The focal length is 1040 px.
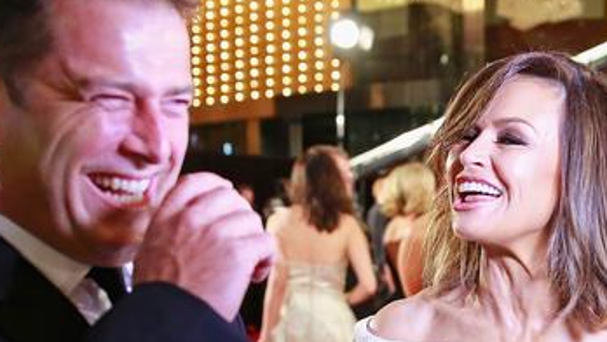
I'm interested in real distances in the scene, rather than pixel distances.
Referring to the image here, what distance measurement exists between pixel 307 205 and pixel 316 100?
763 centimetres

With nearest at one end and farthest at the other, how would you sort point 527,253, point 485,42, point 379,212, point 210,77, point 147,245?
point 147,245 → point 527,253 → point 210,77 → point 379,212 → point 485,42

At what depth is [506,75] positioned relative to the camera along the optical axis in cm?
175

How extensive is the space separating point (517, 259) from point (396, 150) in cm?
514

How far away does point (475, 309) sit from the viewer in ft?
5.87

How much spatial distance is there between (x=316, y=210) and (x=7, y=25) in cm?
401

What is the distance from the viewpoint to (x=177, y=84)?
947 millimetres

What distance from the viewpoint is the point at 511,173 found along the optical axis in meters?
1.65

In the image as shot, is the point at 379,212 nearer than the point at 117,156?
No

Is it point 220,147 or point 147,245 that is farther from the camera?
point 220,147

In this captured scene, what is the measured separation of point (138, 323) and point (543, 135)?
1036mm

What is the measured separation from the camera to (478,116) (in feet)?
5.66

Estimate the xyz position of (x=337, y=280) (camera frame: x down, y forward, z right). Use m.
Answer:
(0.53, 5.00, 0.16)

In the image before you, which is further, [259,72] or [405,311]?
[259,72]

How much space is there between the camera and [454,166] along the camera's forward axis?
1.74m

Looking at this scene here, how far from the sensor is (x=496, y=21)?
12.6 m

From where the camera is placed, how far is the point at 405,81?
12594 millimetres

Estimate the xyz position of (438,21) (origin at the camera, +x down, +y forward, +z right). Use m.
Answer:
(-1.81, 12.79, 1.65)

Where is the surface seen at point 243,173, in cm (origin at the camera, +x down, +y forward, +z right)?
(2, 917, -53)

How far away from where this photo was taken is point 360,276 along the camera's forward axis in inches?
201

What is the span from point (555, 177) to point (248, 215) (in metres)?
0.95

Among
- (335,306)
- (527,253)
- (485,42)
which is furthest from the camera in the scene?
(485,42)

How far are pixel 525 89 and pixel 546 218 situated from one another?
0.21 m
